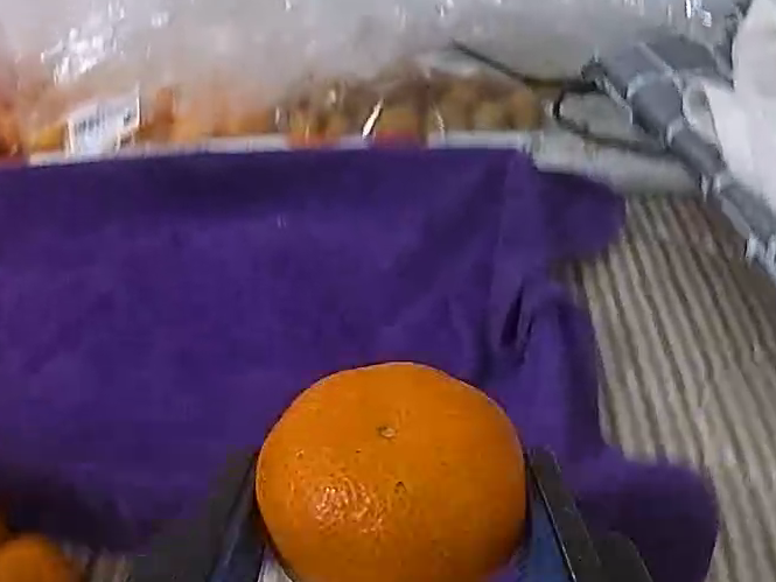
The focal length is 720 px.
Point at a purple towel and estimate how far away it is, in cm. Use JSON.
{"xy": [68, 342], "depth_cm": 31.0}
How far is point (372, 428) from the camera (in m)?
0.10
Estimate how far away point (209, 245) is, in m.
0.36
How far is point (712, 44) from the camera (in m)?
0.37
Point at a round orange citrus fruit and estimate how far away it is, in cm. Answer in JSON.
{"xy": [28, 580], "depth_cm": 19.6}
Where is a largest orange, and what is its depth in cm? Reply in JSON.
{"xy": [391, 474], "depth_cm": 10.0}
